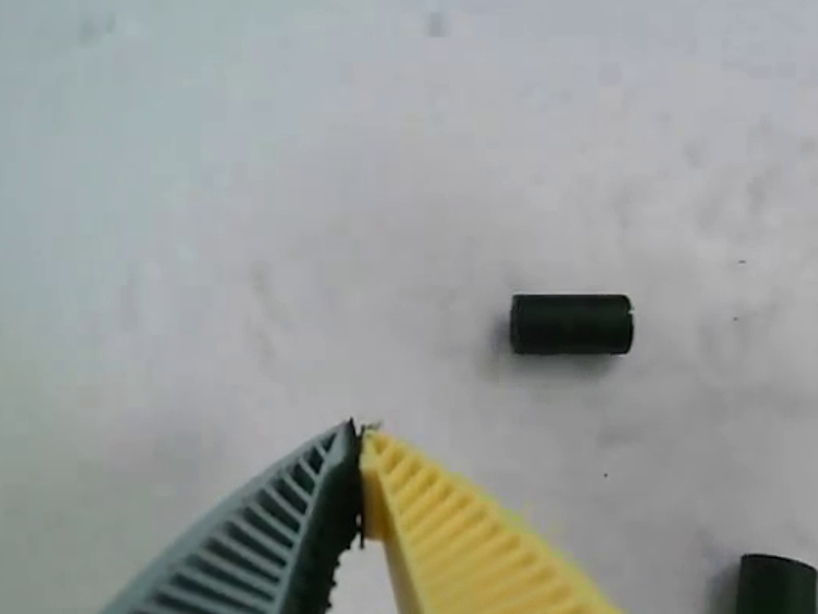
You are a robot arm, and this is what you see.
What's the minimum gripper opening that fits around the sleeve (millimeters)? Leave out the unit. Answer: 19
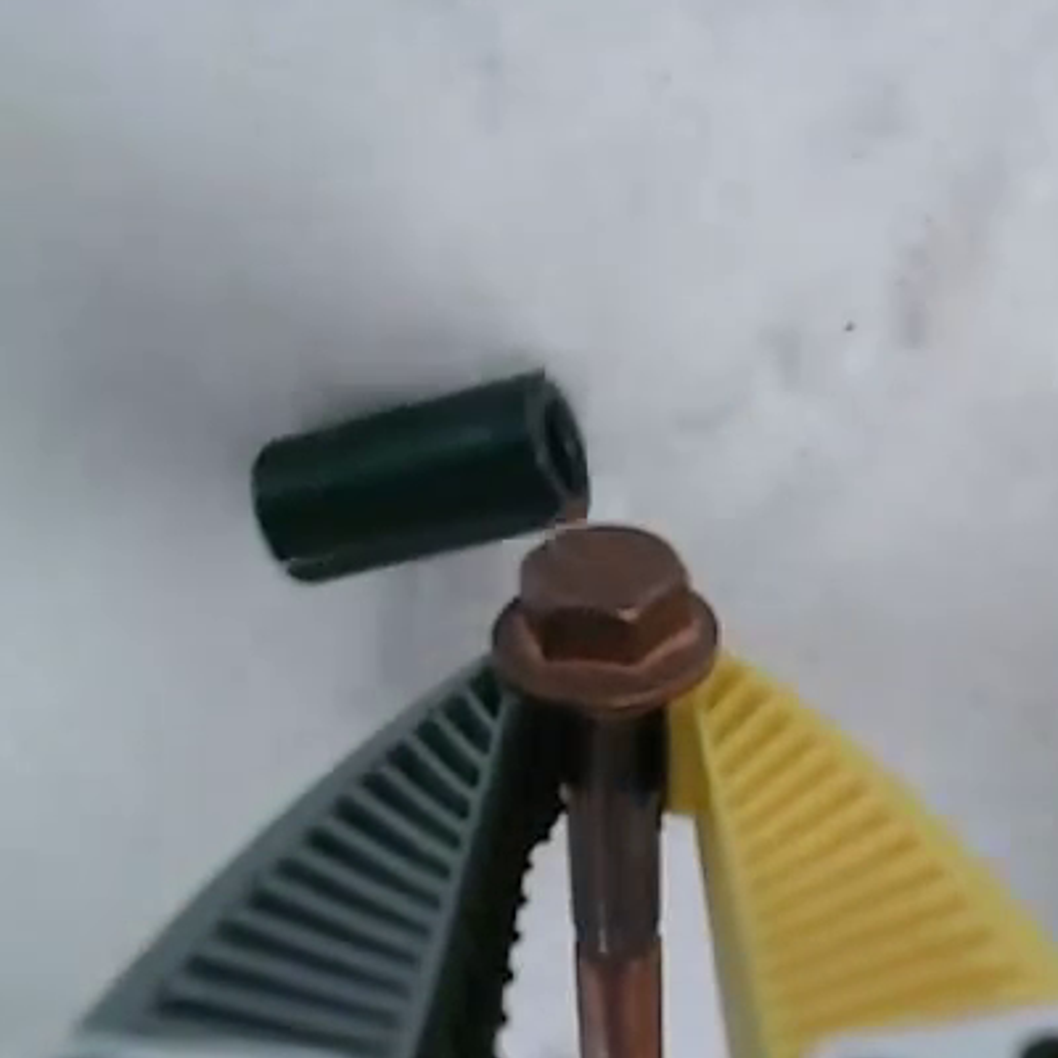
What's the minimum gripper opening that fits around the loose sleeve (millimeters)? Leave out the unit. Answer: 18
